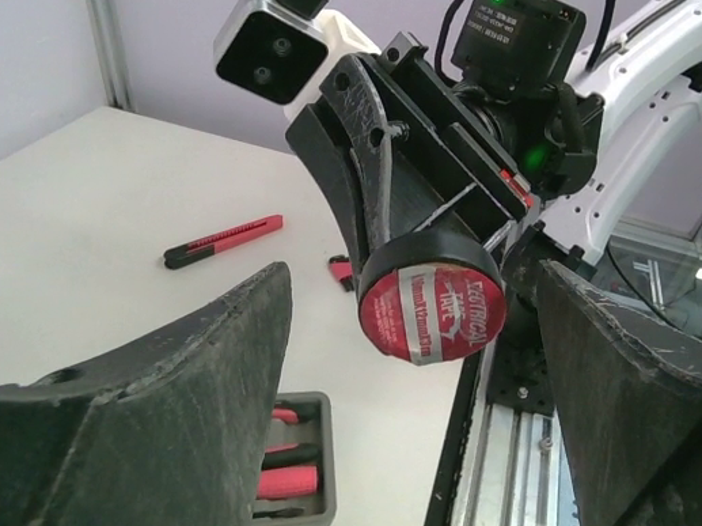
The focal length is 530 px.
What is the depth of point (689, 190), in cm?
78.7
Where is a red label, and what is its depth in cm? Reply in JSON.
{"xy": [431, 311], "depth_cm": 15.0}
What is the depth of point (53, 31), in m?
0.792
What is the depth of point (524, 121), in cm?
33.2
